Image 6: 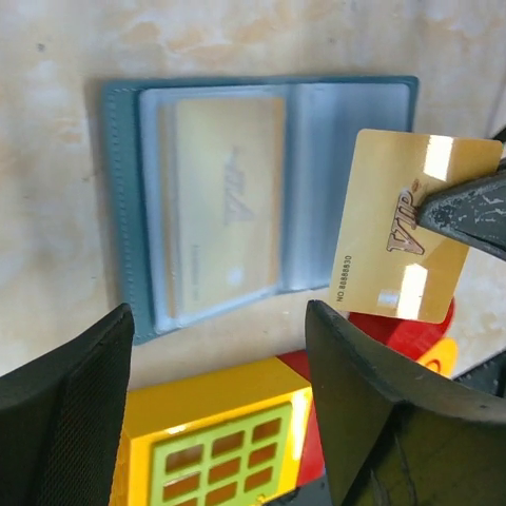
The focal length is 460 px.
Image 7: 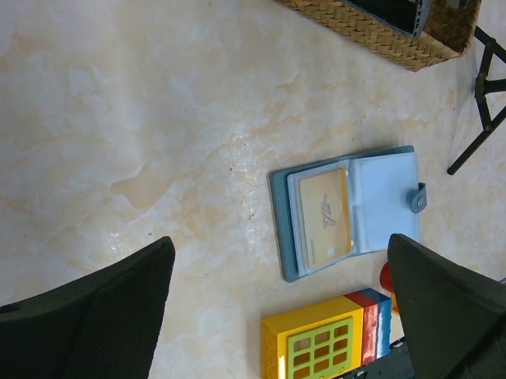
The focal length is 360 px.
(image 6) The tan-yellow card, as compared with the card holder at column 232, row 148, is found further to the right in the image.
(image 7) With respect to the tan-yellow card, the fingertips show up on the left side of the frame.
